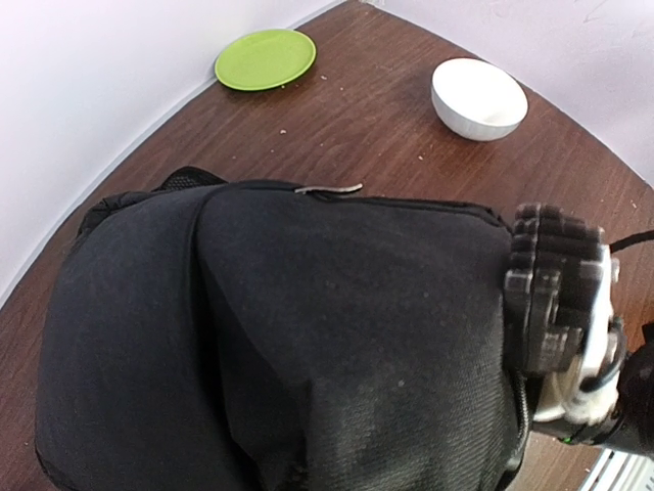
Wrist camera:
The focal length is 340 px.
Input: Is the green plate @ column 264, row 57 more distant from the camera than 700 millimetres?
Output: no
Input: Of the two, pixel column 387, row 49 and pixel column 289, row 139, which is closest to the camera? Tell me briefly.
Output: Pixel column 289, row 139, it seems.
Input: dist the green plate @ column 264, row 57 to pixel column 237, row 94 (millimetres)? Answer in a sentence.
Output: It's about 77 millimetres.
Input: Along the viewing direction, how far away is pixel column 46, row 237 (millimetres)? Tell me briefly.
Output: 380 millimetres from the camera.
Input: Range to pixel column 237, row 94 (millimetres)? Tell me briefly.
Output: Maybe 441 millimetres.
